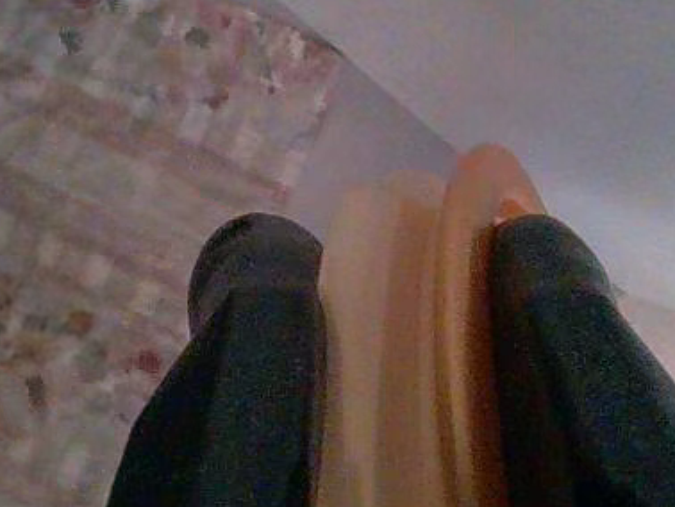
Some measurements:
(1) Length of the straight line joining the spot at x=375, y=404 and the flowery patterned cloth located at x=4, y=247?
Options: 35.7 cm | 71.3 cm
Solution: 71.3 cm
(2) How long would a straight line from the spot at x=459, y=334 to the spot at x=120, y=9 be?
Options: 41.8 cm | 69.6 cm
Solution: 69.6 cm
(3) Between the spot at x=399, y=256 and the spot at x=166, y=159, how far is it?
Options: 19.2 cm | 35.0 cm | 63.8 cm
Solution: 63.8 cm
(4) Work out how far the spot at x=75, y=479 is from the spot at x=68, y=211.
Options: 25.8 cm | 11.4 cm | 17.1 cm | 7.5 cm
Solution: 25.8 cm
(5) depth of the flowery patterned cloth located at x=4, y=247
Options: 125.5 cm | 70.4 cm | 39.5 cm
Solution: 70.4 cm
